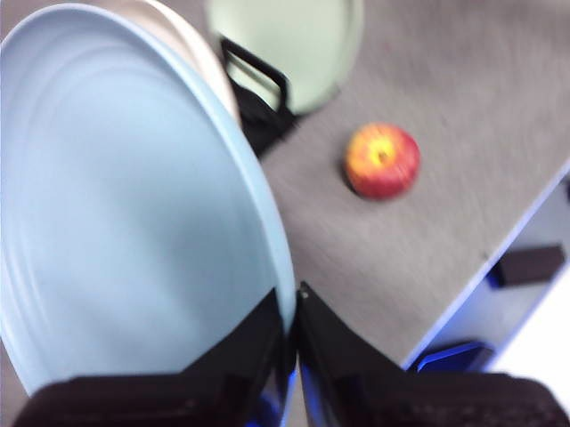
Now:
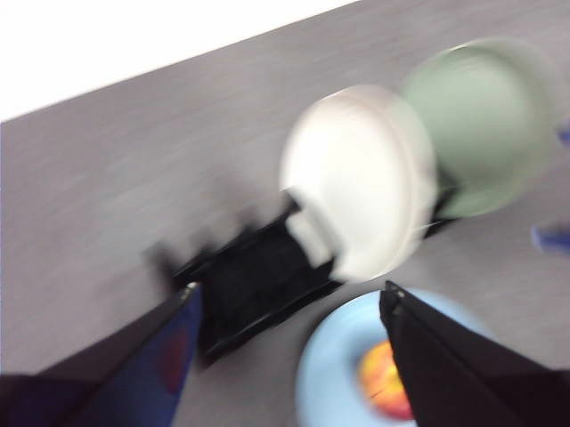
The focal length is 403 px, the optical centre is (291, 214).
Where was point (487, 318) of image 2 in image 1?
[351, 210]
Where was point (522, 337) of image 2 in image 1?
[386, 218]
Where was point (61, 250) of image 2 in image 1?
out of view
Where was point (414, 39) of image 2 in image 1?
out of view
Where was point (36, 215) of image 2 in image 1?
out of view
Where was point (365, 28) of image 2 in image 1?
out of view
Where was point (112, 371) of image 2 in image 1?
on the gripper
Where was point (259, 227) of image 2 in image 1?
hidden
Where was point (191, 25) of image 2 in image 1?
out of view
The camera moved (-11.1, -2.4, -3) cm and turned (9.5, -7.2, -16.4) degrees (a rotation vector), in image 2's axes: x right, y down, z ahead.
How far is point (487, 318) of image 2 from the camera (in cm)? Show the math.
Match in image 1: (351, 210)
Lens distortion: small
With the camera's turn undone = (351, 210) rotated by (-9.5, 7.2, 16.4) degrees = (394, 303)
Parallax in x = 394 − 487 = -93 px
Pixels from centre = 394 − 291 = 103 px
Depth = (focal length × move right − pixels from centre × move ahead) ÷ parallax = (403 × (-11.1) − 103 × (-3)) ÷ (-93) = (-4473.3 − (-309)) ÷ (-93) = -4164.3 ÷ (-93) = 44.8 cm
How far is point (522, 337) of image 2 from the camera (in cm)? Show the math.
Match in image 1: (386, 218)
Lens distortion: small
With the camera's turn undone = (386, 218) rotated by (-9.5, 7.2, 16.4) degrees = (428, 322)
Parallax in x = 428 − 522 = -94 px
Pixels from centre = 428 − 291 = 137 px
Depth = (focal length × move right − pixels from centre × move ahead) ÷ parallax = (403 × (-11.1) − 137 × (-3)) ÷ (-94) = (-4473.3 − (-411)) ÷ (-94) = -4062.3 ÷ (-94) = 43.2 cm
